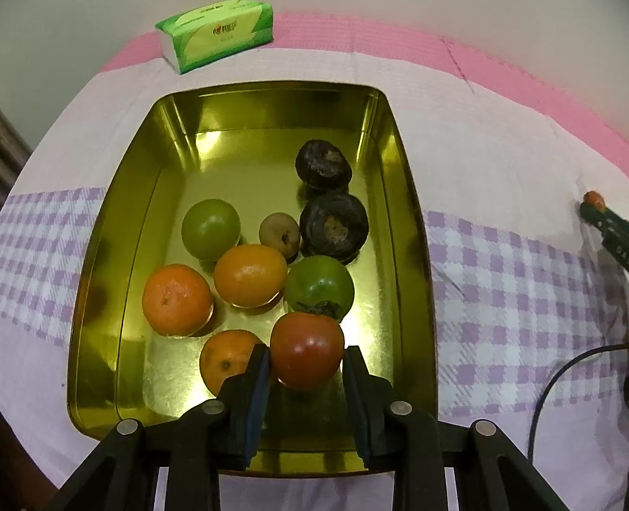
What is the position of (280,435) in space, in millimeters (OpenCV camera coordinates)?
(-17, 96, 132)

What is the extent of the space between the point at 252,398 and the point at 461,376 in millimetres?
132

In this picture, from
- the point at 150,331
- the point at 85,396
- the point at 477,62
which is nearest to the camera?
the point at 85,396

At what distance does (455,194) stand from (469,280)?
0.07 meters

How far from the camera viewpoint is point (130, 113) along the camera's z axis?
0.24 m

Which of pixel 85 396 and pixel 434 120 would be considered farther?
pixel 434 120

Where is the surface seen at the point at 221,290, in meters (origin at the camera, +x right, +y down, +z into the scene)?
(-0.049, 0.018, 0.145)

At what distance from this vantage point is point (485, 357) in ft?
0.50

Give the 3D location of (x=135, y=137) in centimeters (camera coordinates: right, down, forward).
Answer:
(-12.0, -8.3, 15.7)

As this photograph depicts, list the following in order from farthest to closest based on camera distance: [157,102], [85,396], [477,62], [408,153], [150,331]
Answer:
1. [477,62]
2. [408,153]
3. [157,102]
4. [150,331]
5. [85,396]

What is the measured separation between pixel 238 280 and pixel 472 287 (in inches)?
5.83

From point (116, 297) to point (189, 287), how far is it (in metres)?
0.06

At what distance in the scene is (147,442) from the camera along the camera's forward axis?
0.06 metres

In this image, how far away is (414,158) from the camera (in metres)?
0.22

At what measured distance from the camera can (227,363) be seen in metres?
0.12

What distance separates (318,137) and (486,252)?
0.515 ft

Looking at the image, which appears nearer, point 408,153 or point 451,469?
point 451,469

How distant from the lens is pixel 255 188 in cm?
19.7

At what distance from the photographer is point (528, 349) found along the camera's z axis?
15.5cm

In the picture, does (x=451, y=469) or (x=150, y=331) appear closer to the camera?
(x=451, y=469)

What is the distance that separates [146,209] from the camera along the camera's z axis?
182mm

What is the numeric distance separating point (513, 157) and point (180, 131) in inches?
12.69

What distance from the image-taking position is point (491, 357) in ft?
0.50
